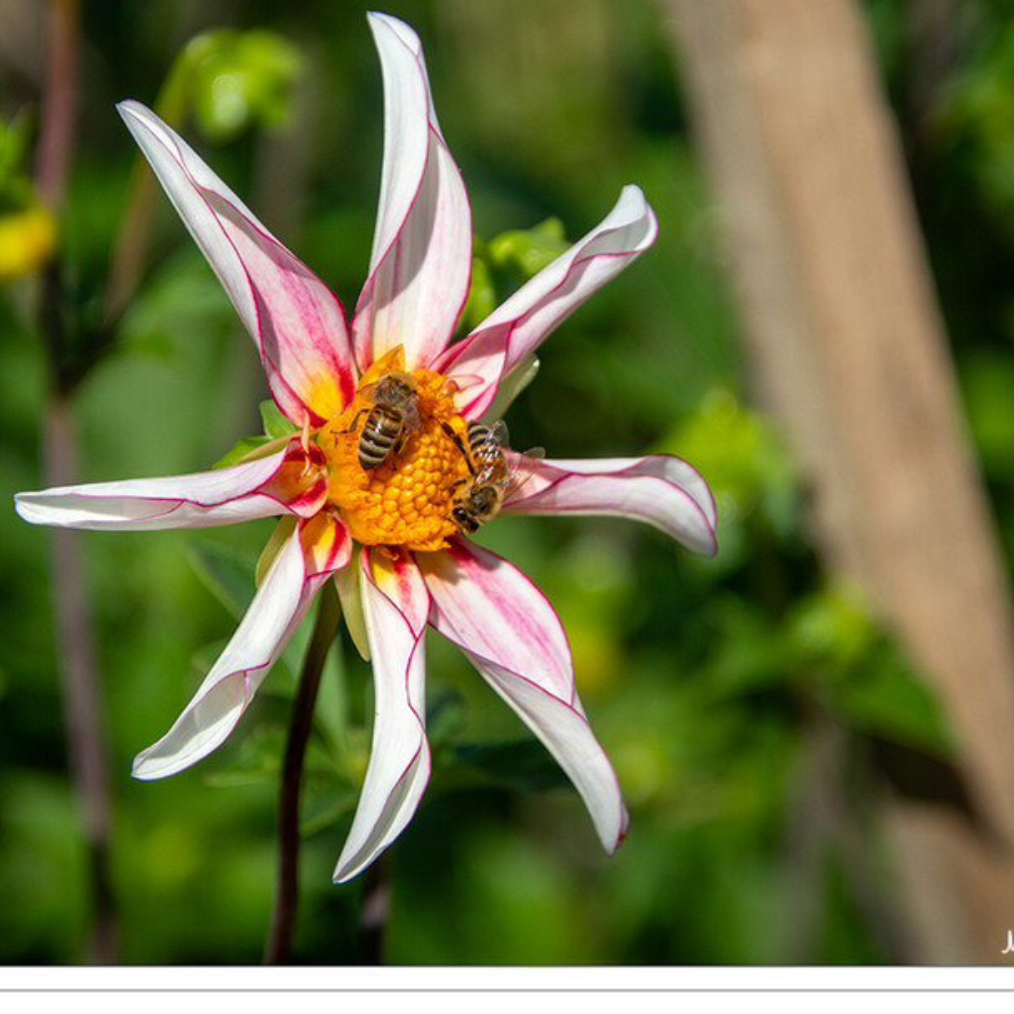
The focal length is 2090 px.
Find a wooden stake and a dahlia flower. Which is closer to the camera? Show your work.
Wooden stake: at (876, 414), depth ≈ 37.4 cm
Dahlia flower: at (417, 467), depth ≈ 27.4 cm
Comparison: 27.4 < 37.4
Answer: dahlia flower
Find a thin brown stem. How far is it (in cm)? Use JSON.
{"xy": [67, 471], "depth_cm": 34.9}
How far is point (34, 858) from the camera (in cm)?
40.7
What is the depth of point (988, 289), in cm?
47.7
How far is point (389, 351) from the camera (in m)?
0.284
